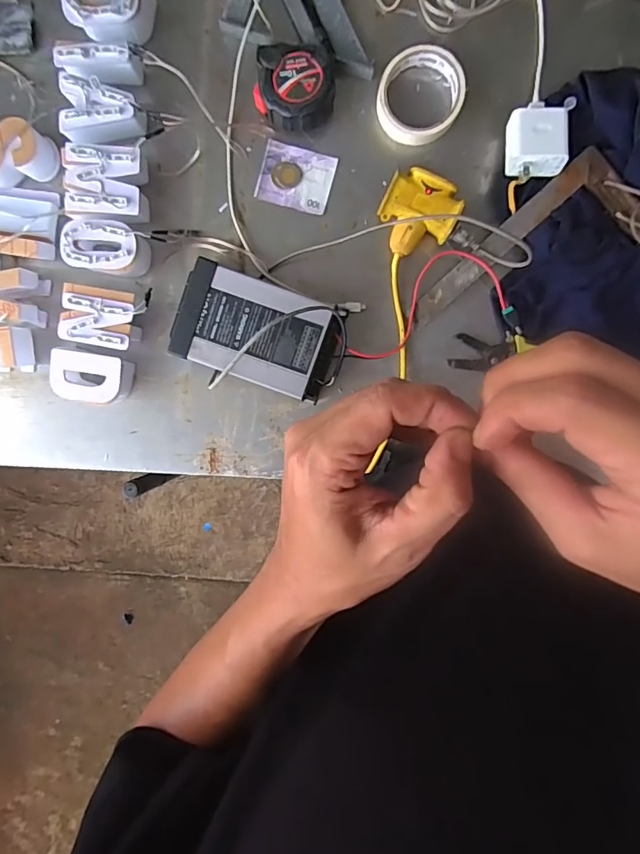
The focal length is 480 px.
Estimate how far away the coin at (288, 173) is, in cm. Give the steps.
Opposite edges: (270, 175), (303, 175)
True size ≈ 3.8 cm
Size in the image = 303 − 270 = 33 px
Depth = focal length × true size / size in the image = 480 × 3.8 / 33 = 55.3 cm
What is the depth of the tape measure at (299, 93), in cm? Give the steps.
Opposite edges: (294, 44), (294, 133)
True size ≈ 9.6 cm
Size in the image = 133 − 44 = 89 px
Depth = focal length × true size / size in the image = 480 × 9.6 / 89 = 51.8 cm
